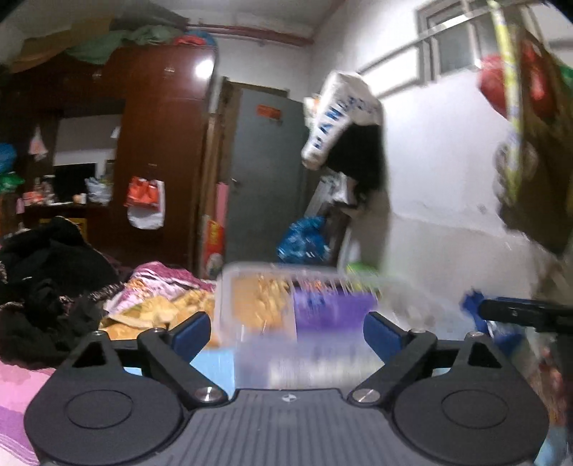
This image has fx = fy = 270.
Q: Locate the dark brown wardrobe and estimate the distance from the camera (metres). If something is missing from the image, reply 'unknown'.
A: (161, 143), 2.02 m
Q: Point to the grey door, then give the depth in metres. If something is missing from the image, reply 'unknown'.
A: (265, 171), 2.64 m
Q: Which is the far one, the blue bag seen at (304, 239) or the spot at pixel (203, 254)? If something is missing from the image, reply 'unknown'.
A: The spot at pixel (203, 254)
